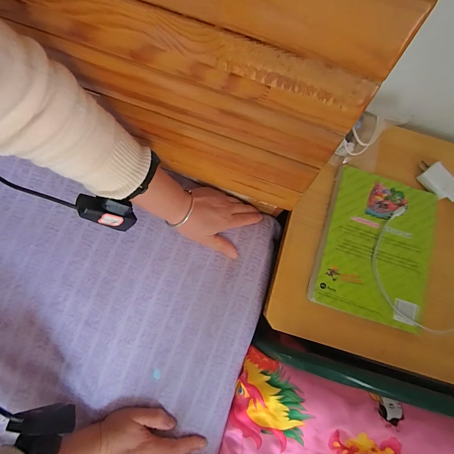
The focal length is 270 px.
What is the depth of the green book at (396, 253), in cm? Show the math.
Opposite edges: (395, 181), (361, 317)
Real span ≈ 21.9 cm
Span in pixels = √((395 − 361)² + (317 − 181)²) = 140 px
Depth = focal length × real span ÷ span in pixels = 270 × 21.9 ÷ 140 = 42.2 cm
